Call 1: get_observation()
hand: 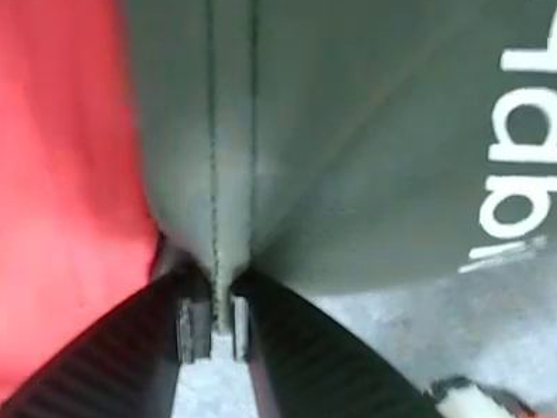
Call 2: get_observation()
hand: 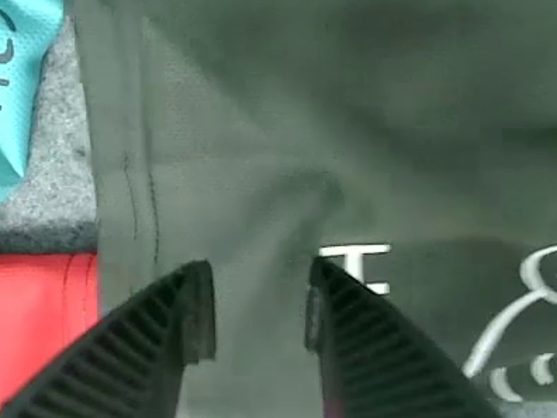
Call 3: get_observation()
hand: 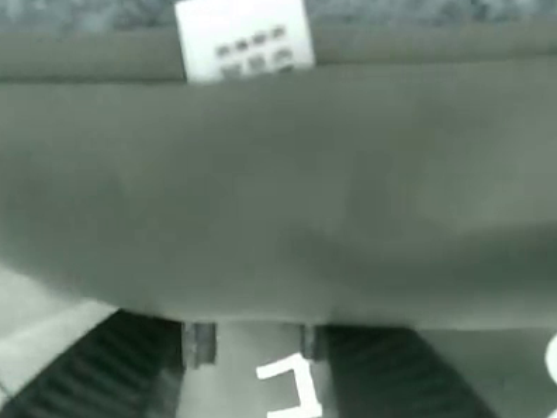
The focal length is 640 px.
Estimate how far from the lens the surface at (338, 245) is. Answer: 11.1 cm
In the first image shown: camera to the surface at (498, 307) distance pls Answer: 22.1 cm
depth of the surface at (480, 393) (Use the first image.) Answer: 25.9 cm
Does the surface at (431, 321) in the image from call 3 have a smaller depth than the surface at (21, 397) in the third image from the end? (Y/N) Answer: N
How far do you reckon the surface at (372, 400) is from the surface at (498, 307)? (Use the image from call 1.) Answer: 14.0 cm
